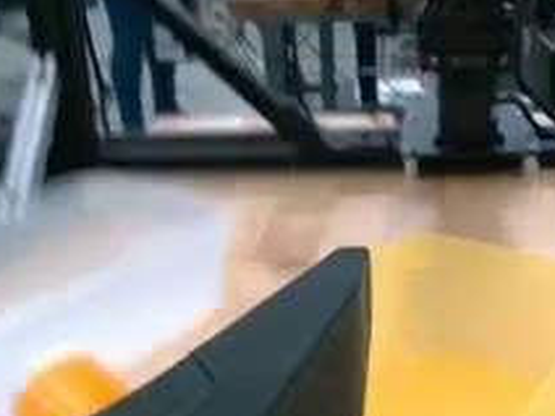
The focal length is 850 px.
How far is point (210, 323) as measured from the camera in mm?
530

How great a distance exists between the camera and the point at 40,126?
75.7 cm

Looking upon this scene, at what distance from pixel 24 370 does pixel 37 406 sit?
31 millimetres

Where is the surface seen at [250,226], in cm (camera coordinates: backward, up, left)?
(-67.1, -1.3, 1.7)

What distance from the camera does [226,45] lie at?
76.0cm

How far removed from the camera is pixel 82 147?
804 millimetres

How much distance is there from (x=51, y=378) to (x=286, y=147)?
0.414 m

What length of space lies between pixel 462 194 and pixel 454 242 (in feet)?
0.827

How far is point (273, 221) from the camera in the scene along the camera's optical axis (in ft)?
2.207

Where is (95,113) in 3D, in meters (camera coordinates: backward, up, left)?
(-0.810, 0.087, 0.159)

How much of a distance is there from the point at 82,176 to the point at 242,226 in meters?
0.207

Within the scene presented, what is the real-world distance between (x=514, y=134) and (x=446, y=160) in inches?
2.92

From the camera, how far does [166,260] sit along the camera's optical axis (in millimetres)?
497

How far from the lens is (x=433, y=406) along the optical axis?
1.381 ft

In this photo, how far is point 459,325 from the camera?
0.455 meters

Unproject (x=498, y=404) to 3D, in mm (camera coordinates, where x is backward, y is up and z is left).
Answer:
(-416, -98, -111)

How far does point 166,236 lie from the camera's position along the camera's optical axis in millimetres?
511
